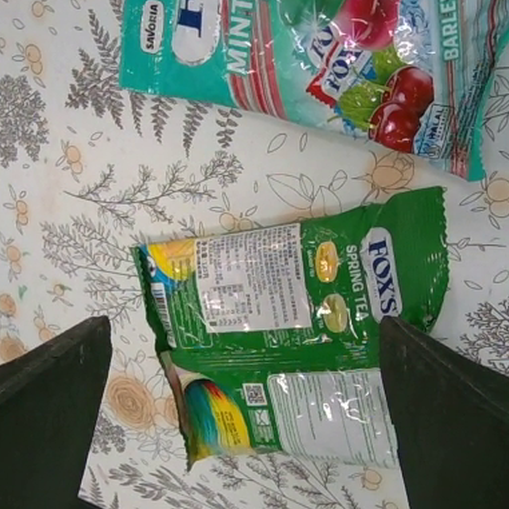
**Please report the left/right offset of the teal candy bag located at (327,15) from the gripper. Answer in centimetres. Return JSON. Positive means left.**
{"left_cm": -3.1}

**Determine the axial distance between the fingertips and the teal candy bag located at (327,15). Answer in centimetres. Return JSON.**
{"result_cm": 11.8}

